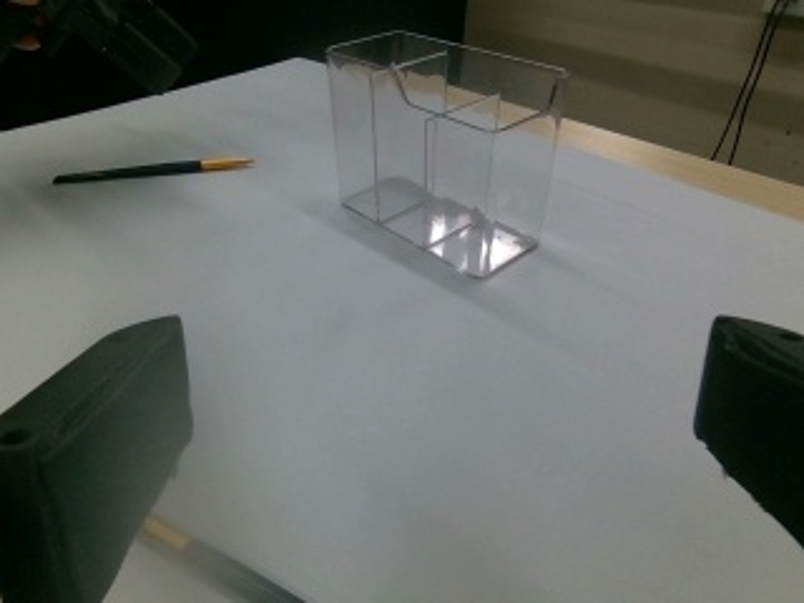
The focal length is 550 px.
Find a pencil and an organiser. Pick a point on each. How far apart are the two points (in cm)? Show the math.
Pencil: pixel (217, 164), depth ≈ 41.8 cm
Organiser: pixel (476, 202), depth ≈ 27.4 cm
Gap in the image plane ≈ 18.4 cm
Depth gap = 41.8 - 27.4 = 14.4 cm
Straight-line distance = sqrt(gap in the image plane^2 + depth gap^2) = sqrt(18.4^2 + 14.4^2) = 23.4 cm
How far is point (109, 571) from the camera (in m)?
0.067
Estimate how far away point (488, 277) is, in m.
0.303
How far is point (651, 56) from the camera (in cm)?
134.5
